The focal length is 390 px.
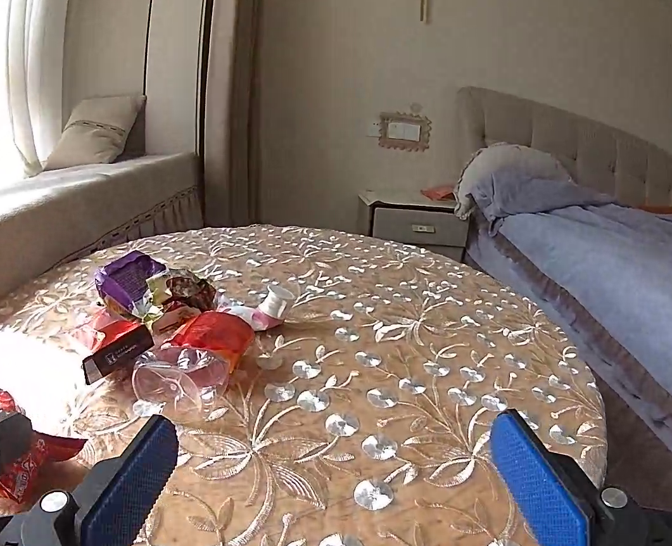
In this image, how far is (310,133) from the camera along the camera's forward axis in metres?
1.914

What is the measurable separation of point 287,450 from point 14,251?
53.7 cm

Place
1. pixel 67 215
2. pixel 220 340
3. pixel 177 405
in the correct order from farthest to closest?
pixel 67 215
pixel 220 340
pixel 177 405

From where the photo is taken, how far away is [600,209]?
1.558m

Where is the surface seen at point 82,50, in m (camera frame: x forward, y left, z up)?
(1.319, 1.168, 1.084)

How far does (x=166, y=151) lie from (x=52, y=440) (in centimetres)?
155.7

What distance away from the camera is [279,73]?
1.781 m

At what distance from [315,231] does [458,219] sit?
1117mm

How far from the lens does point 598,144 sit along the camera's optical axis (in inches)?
75.12

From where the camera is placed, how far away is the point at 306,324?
1.343ft

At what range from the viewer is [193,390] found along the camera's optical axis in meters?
0.252

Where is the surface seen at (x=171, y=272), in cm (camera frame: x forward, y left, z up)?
(33.9, 15.2, 0.3)

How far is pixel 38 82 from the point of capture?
3.974 ft

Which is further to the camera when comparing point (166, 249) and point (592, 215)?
point (592, 215)

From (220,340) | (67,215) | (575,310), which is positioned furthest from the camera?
(575,310)

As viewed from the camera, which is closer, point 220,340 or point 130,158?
point 220,340

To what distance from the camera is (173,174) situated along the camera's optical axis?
1243mm

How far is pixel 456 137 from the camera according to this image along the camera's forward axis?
1937 mm

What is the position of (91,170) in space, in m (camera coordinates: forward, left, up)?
(0.911, 0.678, 0.303)

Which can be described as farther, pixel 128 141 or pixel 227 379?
pixel 128 141

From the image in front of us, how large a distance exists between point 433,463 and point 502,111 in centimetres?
207.2

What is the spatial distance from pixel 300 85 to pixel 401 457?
6.317 feet

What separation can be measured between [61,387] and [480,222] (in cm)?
167.4
